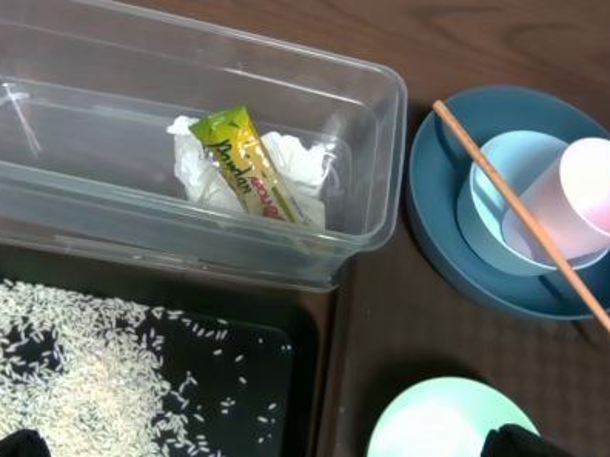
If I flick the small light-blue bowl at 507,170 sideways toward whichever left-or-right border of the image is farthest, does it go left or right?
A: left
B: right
A: left
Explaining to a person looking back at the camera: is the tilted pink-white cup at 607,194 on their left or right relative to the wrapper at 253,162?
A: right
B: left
B: left
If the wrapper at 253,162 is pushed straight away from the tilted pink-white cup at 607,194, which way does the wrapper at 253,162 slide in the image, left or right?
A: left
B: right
A: left
